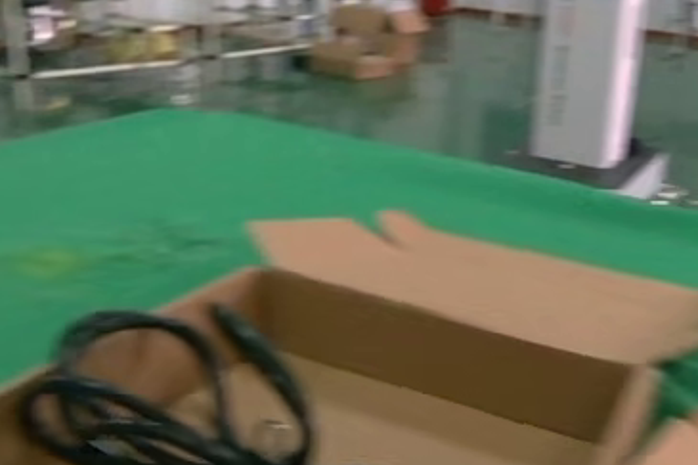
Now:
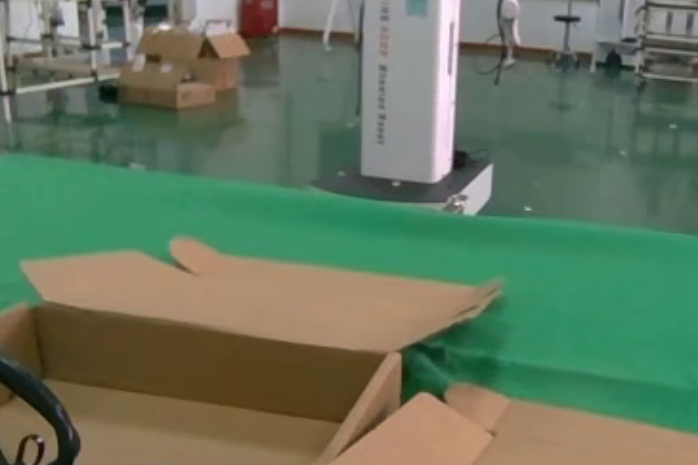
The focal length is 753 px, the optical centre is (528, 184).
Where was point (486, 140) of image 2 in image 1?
[655, 129]
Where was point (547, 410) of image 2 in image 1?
out of view
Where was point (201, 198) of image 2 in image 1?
[404, 169]
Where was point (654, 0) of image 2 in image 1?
out of view
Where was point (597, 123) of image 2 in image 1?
out of view
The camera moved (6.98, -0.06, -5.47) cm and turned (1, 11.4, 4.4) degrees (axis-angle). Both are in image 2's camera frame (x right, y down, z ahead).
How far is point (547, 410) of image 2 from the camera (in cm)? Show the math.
Same point in image 1: out of view, so can't triangulate
Depth ≈ 48.5 cm
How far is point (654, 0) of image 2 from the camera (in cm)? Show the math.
Same point in image 1: out of view, so can't triangulate
Depth ≈ 613.4 cm
